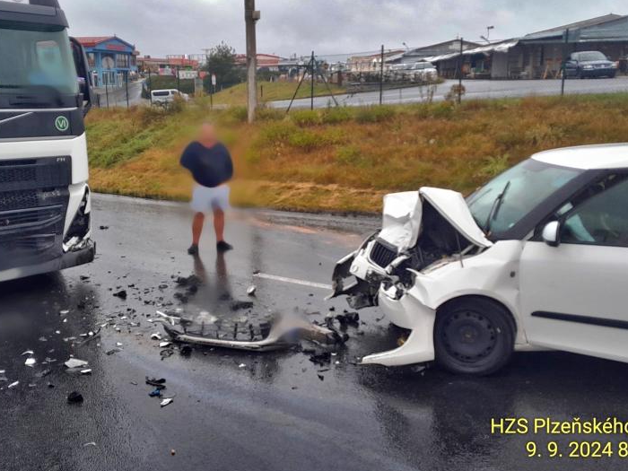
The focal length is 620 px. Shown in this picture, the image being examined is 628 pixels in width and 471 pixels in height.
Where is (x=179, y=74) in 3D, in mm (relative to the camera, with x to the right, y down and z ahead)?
(-6330, -7581, 28672)

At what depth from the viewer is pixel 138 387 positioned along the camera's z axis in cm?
448

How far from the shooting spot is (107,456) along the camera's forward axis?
359 centimetres

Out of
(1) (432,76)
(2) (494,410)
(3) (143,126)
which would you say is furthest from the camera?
(1) (432,76)

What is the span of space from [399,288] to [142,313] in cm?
272

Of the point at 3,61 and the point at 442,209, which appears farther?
the point at 3,61

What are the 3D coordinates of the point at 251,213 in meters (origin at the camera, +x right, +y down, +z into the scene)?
(-1.10, -0.38, 10.82)

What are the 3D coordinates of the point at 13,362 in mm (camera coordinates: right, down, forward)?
(-2452, 1042, 4871)

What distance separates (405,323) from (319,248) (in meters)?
4.13

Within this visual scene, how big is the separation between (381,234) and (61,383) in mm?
2884

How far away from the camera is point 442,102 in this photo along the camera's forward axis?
16602 mm

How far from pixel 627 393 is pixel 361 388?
5.96ft

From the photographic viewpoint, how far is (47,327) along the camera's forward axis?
565cm

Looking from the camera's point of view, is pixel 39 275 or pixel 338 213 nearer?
pixel 39 275

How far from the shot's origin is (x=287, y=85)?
72.5ft

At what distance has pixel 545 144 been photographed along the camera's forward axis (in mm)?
13248

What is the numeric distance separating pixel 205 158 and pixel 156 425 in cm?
521

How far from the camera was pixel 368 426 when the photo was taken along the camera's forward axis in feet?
13.1

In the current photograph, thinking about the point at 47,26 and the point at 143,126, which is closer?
the point at 47,26

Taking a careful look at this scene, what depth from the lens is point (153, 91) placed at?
3031 cm

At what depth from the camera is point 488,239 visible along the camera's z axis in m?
4.68

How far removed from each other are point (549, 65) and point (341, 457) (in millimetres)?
29086

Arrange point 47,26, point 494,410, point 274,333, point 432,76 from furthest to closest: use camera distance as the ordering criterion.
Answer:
point 432,76
point 47,26
point 274,333
point 494,410
